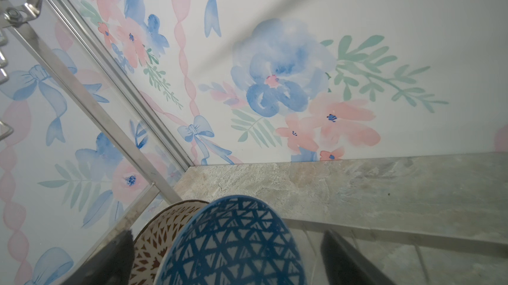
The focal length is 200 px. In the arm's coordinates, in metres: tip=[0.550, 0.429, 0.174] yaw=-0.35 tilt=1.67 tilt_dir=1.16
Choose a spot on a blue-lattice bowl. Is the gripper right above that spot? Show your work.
Blue-lattice bowl: at (229, 254)
Spot straight below the gripper: below the picture
Error right in the picture ≈ -0.033 m
Error up in the picture ≈ 0.050 m
Picture right, in the arm's axes = (cos(yaw), sin(yaw)) = (cos(-0.35), sin(-0.35)) = (0.939, -0.343)
Picture up, in the arm's axes = (-sin(yaw), cos(yaw)) = (0.343, 0.939)
Move = error right × picture right + error up × picture up = -0.033 × (0.939, -0.343) + 0.050 × (0.343, 0.939) = (-0.014, 0.058) m
Goal = tip + move = (0.550, 0.429) + (-0.014, 0.058) = (0.536, 0.487) m
Length of the move = √((-0.014)² + 0.058²) = 0.060 m
Lined up (within 0.02 m)? 0.060 ≥ 0.02, so no
